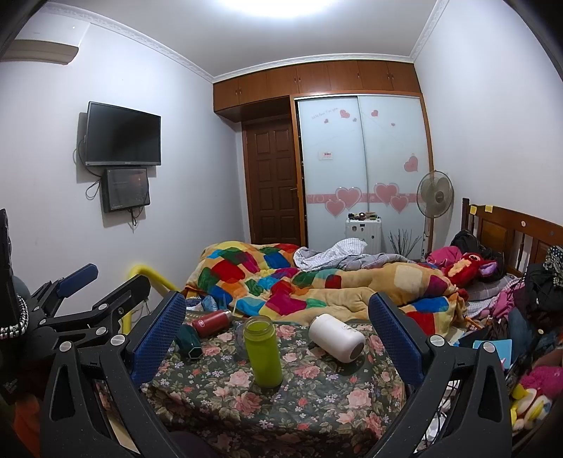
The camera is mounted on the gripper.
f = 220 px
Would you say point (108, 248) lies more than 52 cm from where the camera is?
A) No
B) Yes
B) Yes
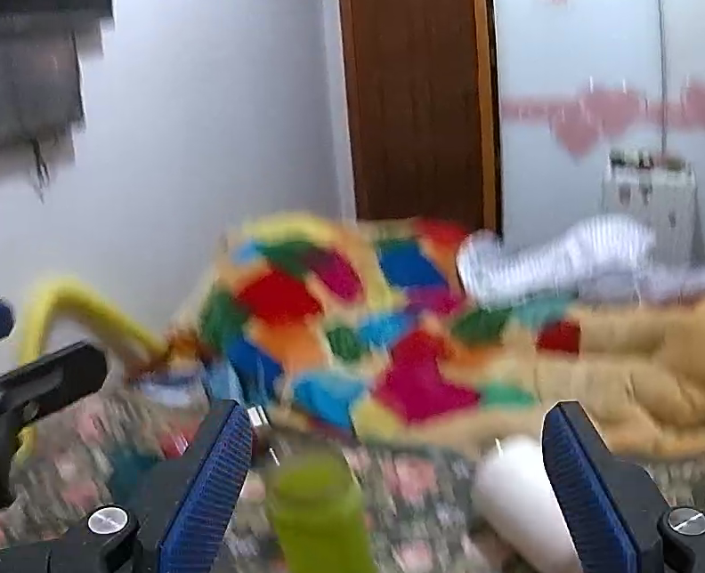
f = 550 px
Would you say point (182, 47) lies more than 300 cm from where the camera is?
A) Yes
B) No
B) No
